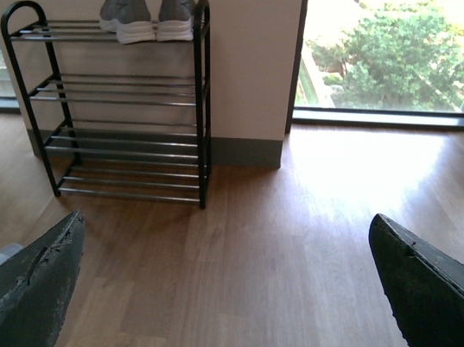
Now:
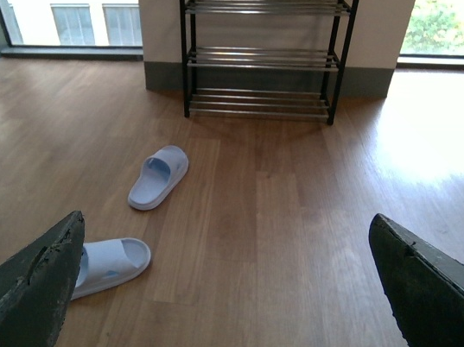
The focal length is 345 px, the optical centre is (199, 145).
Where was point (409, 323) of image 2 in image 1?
on the gripper
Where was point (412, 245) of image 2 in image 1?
on the gripper
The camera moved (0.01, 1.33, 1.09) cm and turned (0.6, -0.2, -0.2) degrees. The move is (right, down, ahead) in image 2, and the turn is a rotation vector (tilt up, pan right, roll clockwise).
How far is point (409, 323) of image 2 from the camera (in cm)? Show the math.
Match in image 1: it moves with the camera, so can't triangulate
Depth by eye ≈ 8.3 cm
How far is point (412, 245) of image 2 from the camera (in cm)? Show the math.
Match in image 1: it moves with the camera, so can't triangulate
Depth by eye ≈ 8.3 cm
